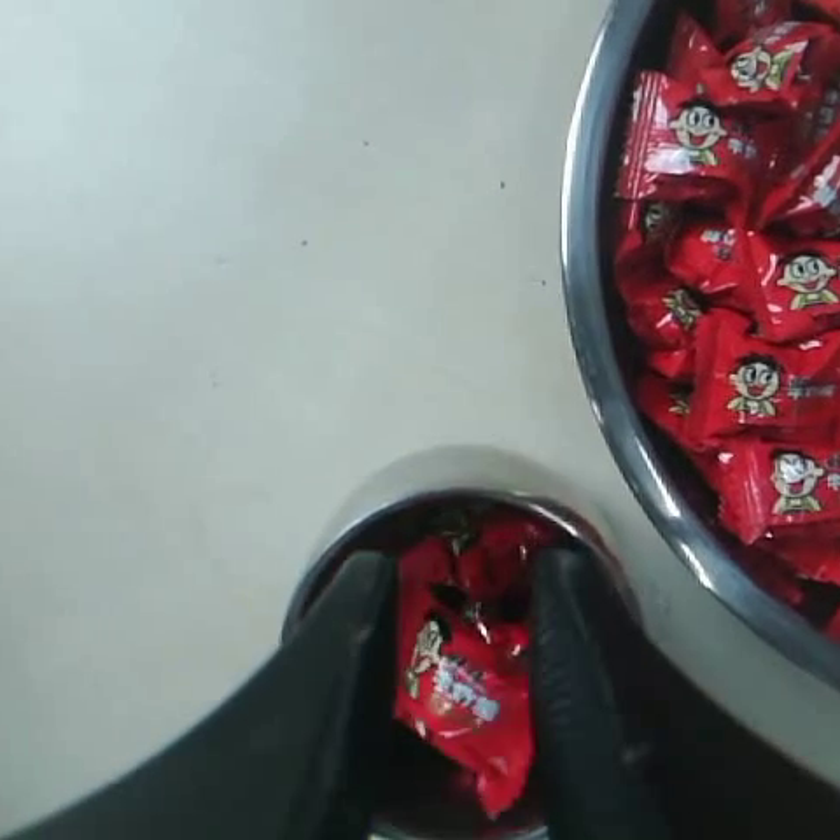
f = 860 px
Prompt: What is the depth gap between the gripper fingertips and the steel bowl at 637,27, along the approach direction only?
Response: ~113 mm

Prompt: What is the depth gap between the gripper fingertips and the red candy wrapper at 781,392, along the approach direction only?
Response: ~84 mm

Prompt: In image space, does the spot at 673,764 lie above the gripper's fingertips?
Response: No

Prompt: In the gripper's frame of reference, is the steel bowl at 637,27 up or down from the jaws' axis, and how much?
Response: Up by 79 mm

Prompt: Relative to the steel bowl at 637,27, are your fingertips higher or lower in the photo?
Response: Lower

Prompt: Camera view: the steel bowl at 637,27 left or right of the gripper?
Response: Right

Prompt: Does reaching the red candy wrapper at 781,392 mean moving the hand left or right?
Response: Right

